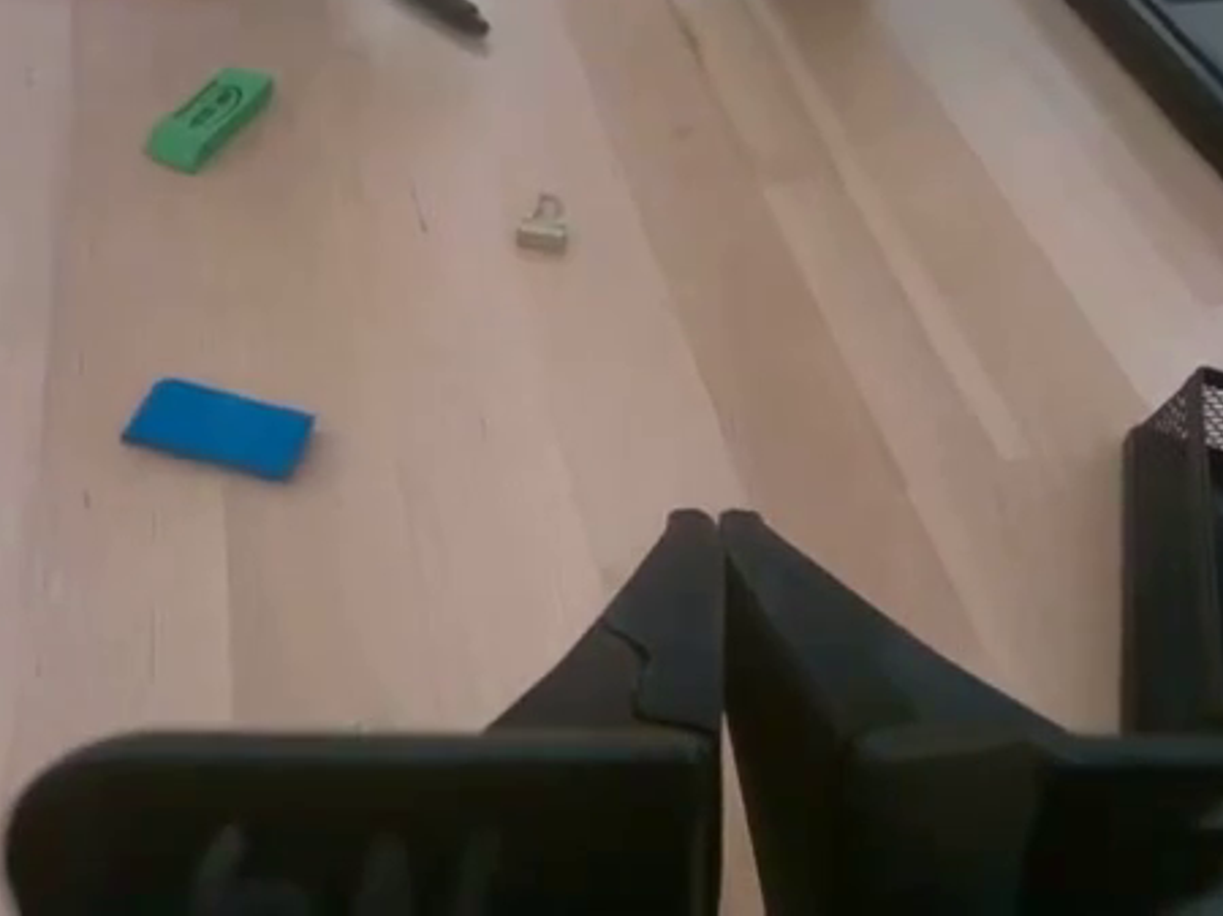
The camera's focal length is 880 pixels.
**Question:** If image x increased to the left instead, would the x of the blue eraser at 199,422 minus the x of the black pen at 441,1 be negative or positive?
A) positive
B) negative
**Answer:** A) positive

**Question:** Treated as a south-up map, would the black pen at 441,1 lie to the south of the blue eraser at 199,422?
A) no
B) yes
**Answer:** B) yes

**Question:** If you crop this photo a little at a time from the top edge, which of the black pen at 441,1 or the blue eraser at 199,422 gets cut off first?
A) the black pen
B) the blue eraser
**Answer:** A) the black pen

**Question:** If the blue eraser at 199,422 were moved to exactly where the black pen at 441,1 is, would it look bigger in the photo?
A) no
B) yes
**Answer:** A) no

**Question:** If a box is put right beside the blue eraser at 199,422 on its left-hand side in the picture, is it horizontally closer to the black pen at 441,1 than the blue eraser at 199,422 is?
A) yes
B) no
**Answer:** B) no

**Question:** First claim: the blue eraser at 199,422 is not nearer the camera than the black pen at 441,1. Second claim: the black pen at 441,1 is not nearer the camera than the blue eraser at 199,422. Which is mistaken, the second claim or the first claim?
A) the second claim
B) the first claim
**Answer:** B) the first claim

